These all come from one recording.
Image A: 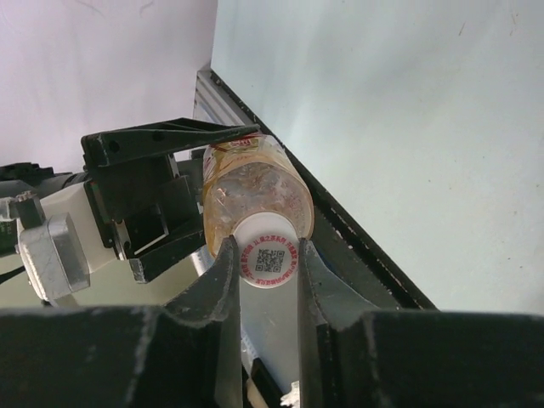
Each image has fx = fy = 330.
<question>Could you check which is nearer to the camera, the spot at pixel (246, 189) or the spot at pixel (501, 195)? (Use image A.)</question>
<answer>the spot at pixel (246, 189)</answer>
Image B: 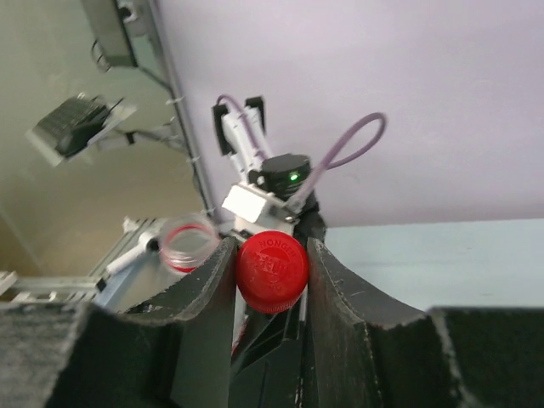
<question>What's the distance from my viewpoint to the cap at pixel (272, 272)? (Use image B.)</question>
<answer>roughly 0.130 m</answer>
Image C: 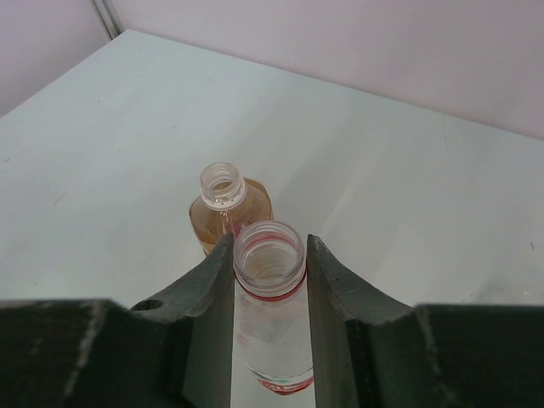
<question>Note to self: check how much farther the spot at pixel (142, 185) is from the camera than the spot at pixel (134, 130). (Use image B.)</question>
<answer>roughly 0.136 m</answer>
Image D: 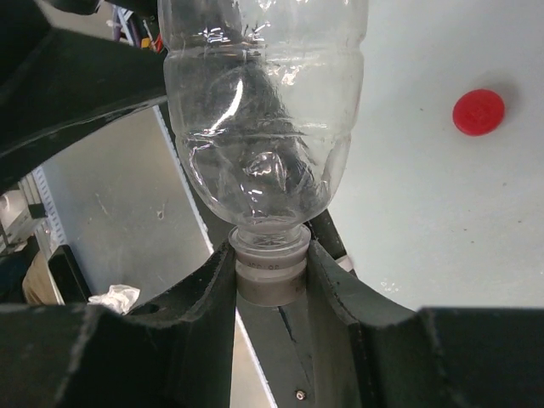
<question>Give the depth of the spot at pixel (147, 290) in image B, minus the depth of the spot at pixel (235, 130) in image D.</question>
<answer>0.690 m</answer>
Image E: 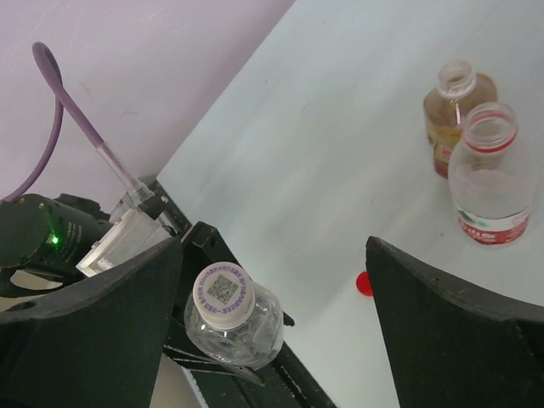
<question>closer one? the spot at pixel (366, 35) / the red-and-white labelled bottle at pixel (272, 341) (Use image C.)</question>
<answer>the red-and-white labelled bottle at pixel (272, 341)</answer>
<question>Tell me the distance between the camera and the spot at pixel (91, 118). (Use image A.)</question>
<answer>roughly 0.699 m</answer>
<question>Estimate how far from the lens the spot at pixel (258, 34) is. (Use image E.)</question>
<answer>roughly 0.812 m</answer>
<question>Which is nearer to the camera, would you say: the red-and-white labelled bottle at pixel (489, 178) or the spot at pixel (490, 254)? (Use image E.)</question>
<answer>the red-and-white labelled bottle at pixel (489, 178)</answer>
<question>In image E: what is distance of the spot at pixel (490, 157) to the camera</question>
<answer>roughly 0.230 m</answer>
